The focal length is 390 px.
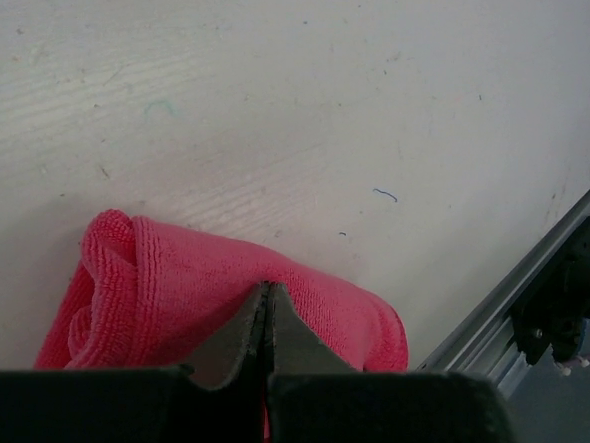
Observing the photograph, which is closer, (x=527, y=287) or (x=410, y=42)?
(x=410, y=42)

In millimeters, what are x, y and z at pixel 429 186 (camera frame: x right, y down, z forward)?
(98, -25, 283)

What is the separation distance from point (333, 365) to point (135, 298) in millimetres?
69

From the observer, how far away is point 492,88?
1.067 ft

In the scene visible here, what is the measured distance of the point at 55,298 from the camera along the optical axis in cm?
15.1

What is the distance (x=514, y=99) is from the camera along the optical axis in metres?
0.347

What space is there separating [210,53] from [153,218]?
0.081 metres

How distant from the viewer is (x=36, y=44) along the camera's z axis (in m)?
0.143

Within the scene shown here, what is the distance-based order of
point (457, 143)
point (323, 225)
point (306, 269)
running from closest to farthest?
point (306, 269) < point (323, 225) < point (457, 143)

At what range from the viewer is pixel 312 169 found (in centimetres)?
22.1

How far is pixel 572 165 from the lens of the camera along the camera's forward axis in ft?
1.413

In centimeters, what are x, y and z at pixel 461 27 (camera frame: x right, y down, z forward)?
(12.6, -14.7, 29.5)

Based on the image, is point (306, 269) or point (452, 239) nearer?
point (306, 269)

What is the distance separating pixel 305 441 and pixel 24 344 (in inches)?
6.24

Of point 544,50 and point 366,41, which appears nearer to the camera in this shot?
point 366,41

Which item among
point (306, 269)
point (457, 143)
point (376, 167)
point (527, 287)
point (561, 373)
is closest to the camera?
point (306, 269)

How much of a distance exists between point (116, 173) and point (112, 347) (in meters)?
0.079

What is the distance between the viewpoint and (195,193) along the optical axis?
18.2 cm

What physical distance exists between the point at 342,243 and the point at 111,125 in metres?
0.141

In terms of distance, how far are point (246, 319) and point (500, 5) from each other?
35.5 centimetres

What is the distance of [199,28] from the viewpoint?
17.8 cm

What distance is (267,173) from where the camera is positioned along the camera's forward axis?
0.204 m

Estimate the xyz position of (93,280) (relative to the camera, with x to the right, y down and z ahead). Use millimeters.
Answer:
(-69, 20, 131)
